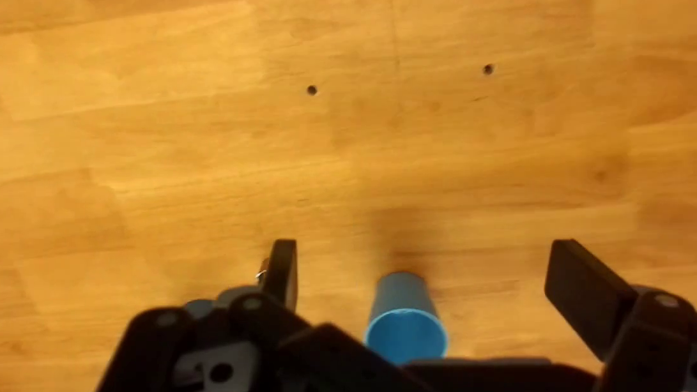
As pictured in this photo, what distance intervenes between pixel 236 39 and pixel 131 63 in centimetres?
10.3

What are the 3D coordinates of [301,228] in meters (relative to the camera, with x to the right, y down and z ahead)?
(-0.050, 0.034, 0.489)

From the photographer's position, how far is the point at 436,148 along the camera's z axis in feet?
1.466

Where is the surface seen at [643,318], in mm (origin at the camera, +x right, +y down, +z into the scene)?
(68, 29, 109)

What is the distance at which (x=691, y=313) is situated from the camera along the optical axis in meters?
0.114

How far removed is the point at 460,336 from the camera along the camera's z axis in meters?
0.526

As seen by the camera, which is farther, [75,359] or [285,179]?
[75,359]

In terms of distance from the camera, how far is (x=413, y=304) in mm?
432

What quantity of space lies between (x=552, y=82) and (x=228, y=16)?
11.46 inches

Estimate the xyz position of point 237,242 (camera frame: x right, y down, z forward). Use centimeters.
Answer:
(-12.0, 5.1, 50.1)

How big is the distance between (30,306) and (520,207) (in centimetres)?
57.1

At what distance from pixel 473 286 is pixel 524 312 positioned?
0.065m

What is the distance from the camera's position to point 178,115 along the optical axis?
0.452m

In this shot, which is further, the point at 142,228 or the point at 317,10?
the point at 142,228

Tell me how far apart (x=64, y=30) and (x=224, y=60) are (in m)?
0.149

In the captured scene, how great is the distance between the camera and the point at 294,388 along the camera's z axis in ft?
0.304

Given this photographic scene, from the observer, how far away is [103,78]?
0.443 metres

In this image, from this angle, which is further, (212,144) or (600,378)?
(212,144)

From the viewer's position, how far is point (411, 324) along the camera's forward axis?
0.469 m

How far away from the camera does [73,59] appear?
0.438 meters

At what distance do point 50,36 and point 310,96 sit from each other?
246 mm

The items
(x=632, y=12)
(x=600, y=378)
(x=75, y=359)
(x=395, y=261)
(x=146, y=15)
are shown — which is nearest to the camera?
(x=600, y=378)

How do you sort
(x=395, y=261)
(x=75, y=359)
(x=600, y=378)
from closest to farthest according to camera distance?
(x=600, y=378)
(x=395, y=261)
(x=75, y=359)
